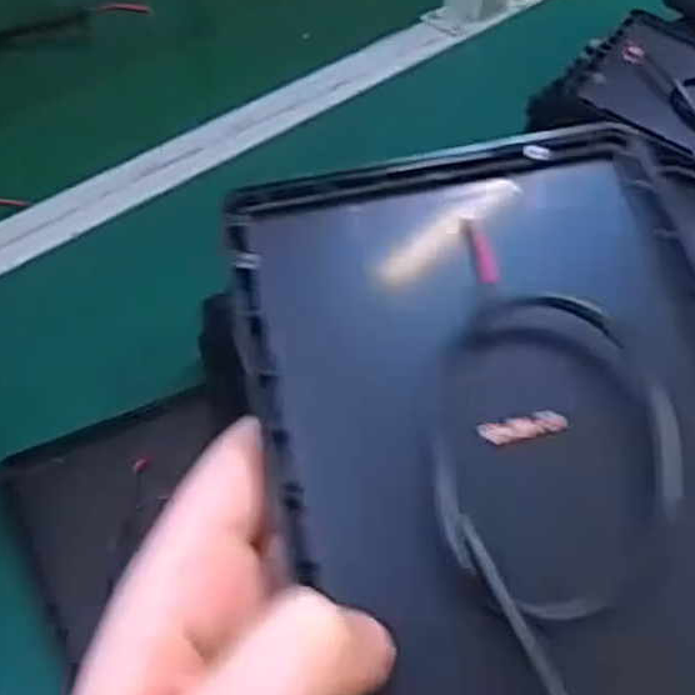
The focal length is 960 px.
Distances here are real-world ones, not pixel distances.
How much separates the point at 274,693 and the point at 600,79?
1.504ft

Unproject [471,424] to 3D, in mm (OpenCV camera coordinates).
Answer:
(29, 18, 226)

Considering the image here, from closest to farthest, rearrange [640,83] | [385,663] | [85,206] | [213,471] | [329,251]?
[385,663] < [213,471] < [329,251] < [640,83] < [85,206]

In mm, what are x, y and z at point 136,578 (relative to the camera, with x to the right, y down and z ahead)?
(-42, 46, 199)

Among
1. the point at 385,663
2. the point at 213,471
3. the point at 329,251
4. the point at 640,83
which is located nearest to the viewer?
the point at 385,663

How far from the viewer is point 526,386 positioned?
0.758 feet

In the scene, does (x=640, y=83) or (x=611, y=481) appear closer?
(x=611, y=481)

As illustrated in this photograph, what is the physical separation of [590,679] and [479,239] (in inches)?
4.16

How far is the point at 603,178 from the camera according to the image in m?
0.252

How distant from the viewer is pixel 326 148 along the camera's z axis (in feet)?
2.373

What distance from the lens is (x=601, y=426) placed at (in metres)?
0.228

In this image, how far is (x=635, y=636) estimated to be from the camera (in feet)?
0.680

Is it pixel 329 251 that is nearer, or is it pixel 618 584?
pixel 618 584

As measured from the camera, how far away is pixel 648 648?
206mm

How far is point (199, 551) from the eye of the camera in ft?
0.661

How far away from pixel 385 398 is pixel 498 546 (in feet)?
0.138

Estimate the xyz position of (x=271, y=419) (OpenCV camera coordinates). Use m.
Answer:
(-0.017, 0.016, 0.222)

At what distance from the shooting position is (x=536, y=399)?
229mm

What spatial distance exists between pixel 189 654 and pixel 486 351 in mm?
96

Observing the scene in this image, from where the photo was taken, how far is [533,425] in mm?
224

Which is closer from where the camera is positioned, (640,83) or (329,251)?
(329,251)

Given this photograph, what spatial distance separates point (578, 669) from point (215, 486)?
0.085m

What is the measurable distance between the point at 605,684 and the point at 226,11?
3.189 feet
